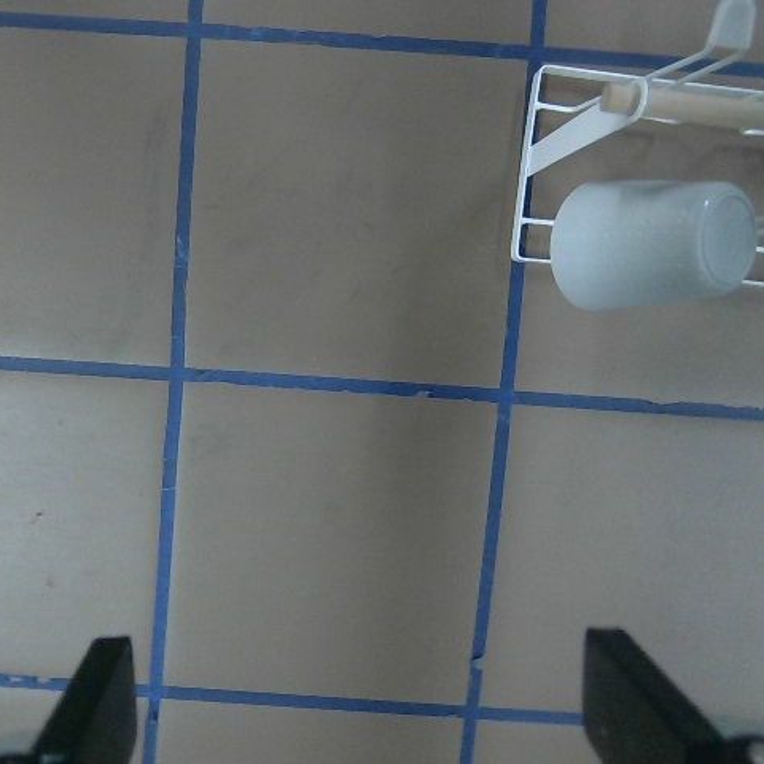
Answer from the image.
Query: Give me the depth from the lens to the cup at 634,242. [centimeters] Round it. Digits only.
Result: 39
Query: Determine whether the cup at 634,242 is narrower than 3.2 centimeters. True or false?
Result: False.
